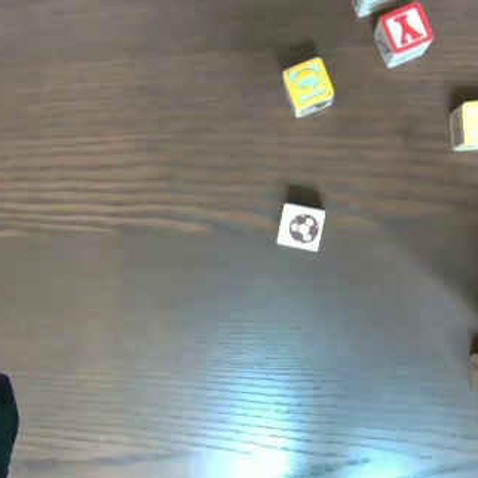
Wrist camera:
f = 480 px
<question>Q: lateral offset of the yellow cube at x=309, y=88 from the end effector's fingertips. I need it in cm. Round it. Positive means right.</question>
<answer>5</answer>
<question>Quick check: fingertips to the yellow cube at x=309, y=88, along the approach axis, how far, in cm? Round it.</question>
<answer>29</answer>
